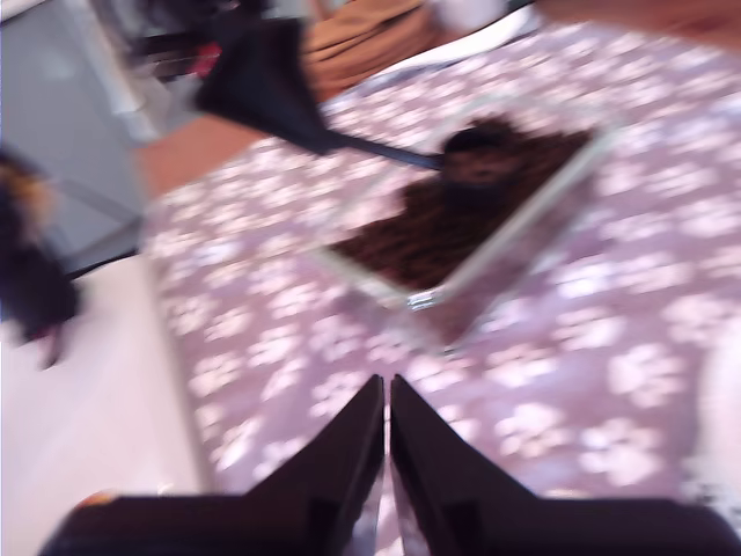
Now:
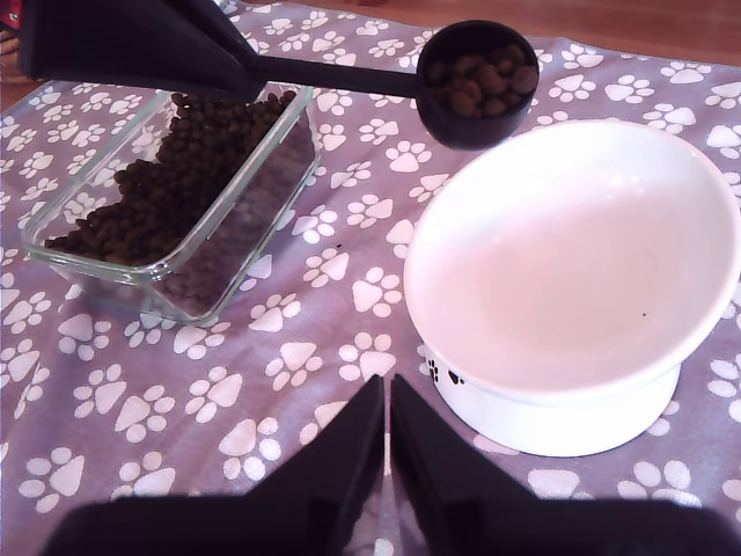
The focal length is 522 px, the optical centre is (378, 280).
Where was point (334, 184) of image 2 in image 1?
[605, 235]
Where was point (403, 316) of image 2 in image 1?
[672, 416]
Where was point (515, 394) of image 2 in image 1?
out of view
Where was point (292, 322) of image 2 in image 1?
[533, 382]
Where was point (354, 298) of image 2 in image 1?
[609, 375]
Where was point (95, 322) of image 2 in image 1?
[345, 326]
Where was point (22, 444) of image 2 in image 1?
[266, 424]
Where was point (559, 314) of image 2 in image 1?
out of view
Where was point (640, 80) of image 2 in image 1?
out of view
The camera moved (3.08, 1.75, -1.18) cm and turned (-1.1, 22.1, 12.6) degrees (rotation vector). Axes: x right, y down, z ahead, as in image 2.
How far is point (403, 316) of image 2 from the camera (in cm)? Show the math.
Same point in image 1: (672, 416)
Lens distortion: small
Corrected for the turn = (672, 416) rotated by (1.1, -22.1, -12.6) degrees = (463, 351)
Parallax in x = 463 - 403 = 60 px
Pixels from centre = 463 - 378 = 85 px
Depth = (focal length × move right - pixels from centre × move ahead) / parallax = (522 × 3.08 - 85 × (-1.18)) / 60 = (1607.76 - (-100.3)) / 60 = 1708.06 / 60 = 28.5 cm
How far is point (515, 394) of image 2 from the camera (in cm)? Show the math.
Same point in image 1: out of view, so can't triangulate
Depth by eye ≈ 18.9 cm
